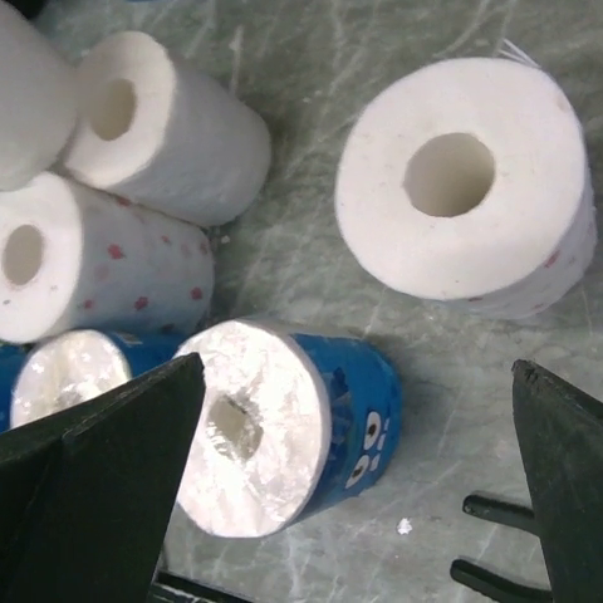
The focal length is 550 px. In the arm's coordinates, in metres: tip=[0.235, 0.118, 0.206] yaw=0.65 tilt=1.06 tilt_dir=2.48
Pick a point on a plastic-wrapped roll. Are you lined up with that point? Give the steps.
Plastic-wrapped roll: at (84, 363)
Where the gripper would land if lowered straight down: (503, 370)
Offset right in the image ≈ -0.225 m
Offset up in the image ≈ 0.003 m
Image right, in the arm's axes = (cos(yaw), sin(yaw)) = (cos(0.65), sin(0.65)) = (0.796, 0.605)
Image up, in the arm's axes = (-sin(yaw), cos(yaw)) = (-0.605, 0.796)
Move = offset right × image right + offset up × image up = -0.225 × (0.796, 0.605) + 0.003 × (-0.605, 0.796) = (-0.181, -0.134) m
Target = tip + move = (0.235, 0.118) + (-0.181, -0.134) = (0.054, -0.016) m
Length of the move = √((-0.181)² + (-0.134)²) = 0.225 m
Lined up (within 0.02 m)? 0.225 ≥ 0.02, so no
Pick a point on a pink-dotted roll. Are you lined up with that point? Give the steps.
Pink-dotted roll: at (84, 263)
Where the gripper would land if lowered straight down: (503, 370)
Offset right in the image ≈ -0.219 m
Offset up in the image ≈ 0.062 m
Image right, in the arm's axes = (cos(yaw), sin(yaw)) = (cos(0.65), sin(0.65)) = (0.796, 0.605)
Image up, in the arm's axes = (-sin(yaw), cos(yaw)) = (-0.605, 0.796)
Move = offset right × image right + offset up × image up = -0.219 × (0.796, 0.605) + 0.062 × (-0.605, 0.796) = (-0.212, -0.083) m
Target = tip + move = (0.235, 0.118) + (-0.212, -0.083) = (0.023, 0.035) m
Length of the move = √((-0.212)² + (-0.083)²) = 0.228 m
Lined up (within 0.02 m)? 0.228 ≥ 0.02, so no
